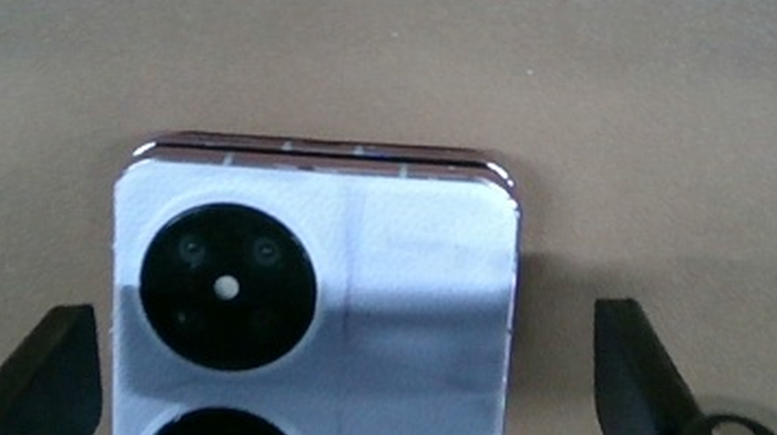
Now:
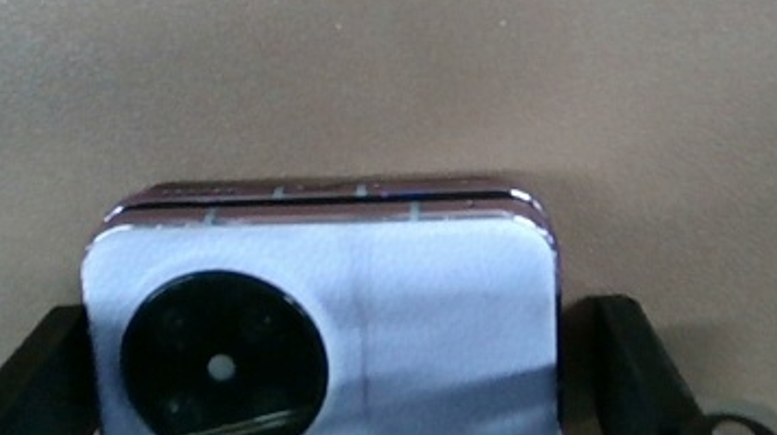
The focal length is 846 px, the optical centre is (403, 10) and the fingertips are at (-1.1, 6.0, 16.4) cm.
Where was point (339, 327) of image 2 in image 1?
[330, 262]
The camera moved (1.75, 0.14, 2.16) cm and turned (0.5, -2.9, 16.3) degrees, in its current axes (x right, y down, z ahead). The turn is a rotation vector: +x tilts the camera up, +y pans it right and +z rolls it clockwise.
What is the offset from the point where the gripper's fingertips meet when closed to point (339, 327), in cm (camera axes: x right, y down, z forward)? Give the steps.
Same point in image 1: (330, 262)
Lens distortion: small
Corrected for the turn = (330, 262) rotated by (-0.5, 2.9, -16.3) degrees = (447, 274)
Disparity in x = 447 - 339 = 108 px
Pixels from centre = 447 - 403 = 44 px
Depth = (focal length * move right - pixels from centre * move ahead) / disparity = (846 * 1.75 - 44 * 2.16) / 108 = (1480.5 - 95.04) / 108 = 1385.46 / 108 = 12.8 cm
Right of the camera = (x - centre x) * depth / focal length = (339 - 403) * 12.8 / 846 = -1.0 cm
Down from the camera = (y - centre y) * depth / focal length = (327 - 10) * 12.8 / 846 = 4.8 cm
From the fingertips = (right, down, depth) - fingertips = (-1.0, 4.8, 12.8) - (-1.1, 6.0, 16.4) = (0.1, -1.2, -3.6) cm
Between the fingers? maybe
